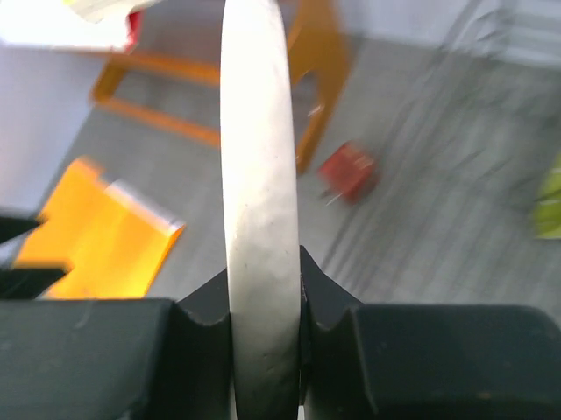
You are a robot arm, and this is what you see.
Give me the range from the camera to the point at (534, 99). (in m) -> 0.427 metres
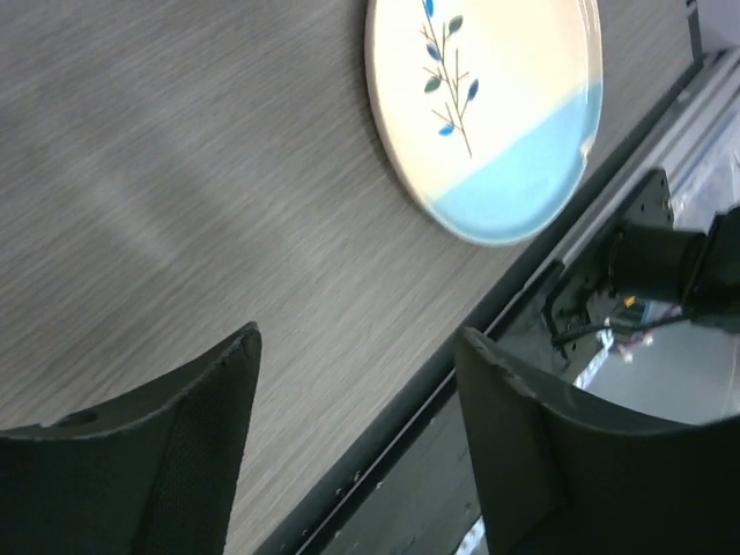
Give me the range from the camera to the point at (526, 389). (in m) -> 0.093 metres
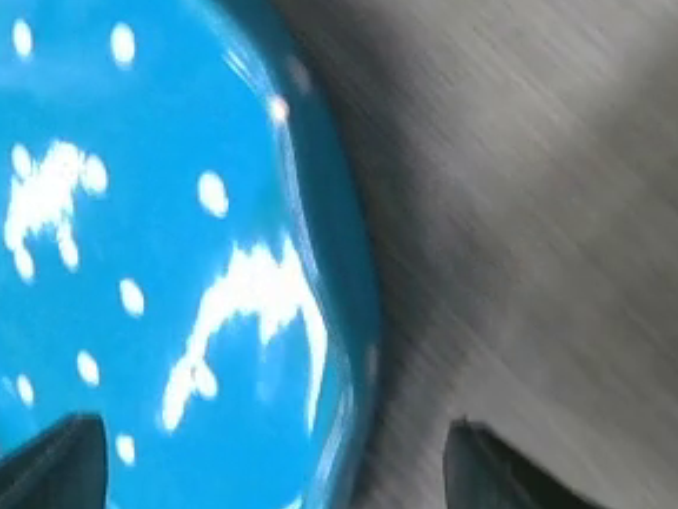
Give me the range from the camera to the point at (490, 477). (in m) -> 0.114 metres
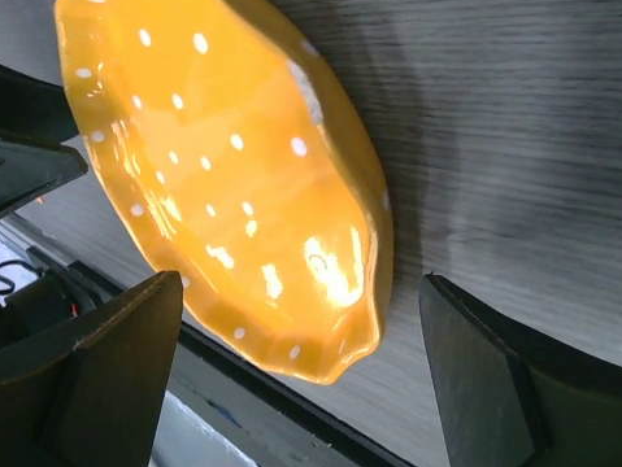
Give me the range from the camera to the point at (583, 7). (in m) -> 0.103 metres
